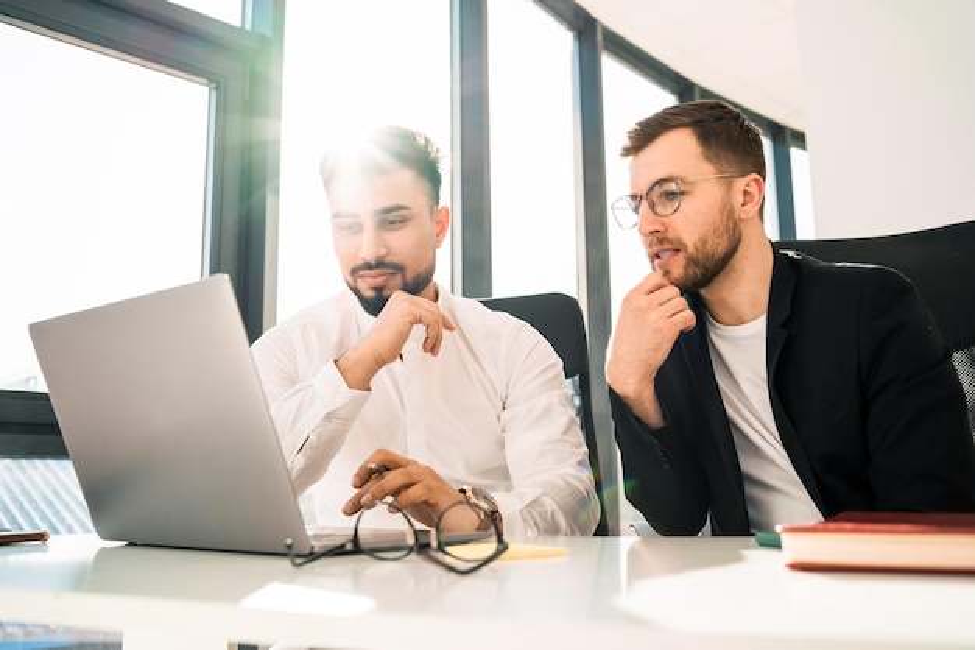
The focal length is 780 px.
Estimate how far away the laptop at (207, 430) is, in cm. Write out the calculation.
Edge pixels: (177, 286), (275, 555)
Real size ≈ 27.8 cm
Apparent size = sqrt((275 - 177)^2 + (555 - 286)^2) = 286 px
Depth = focal length * real size / apparent size = 780 * 27.8 / 286 = 75.8 cm
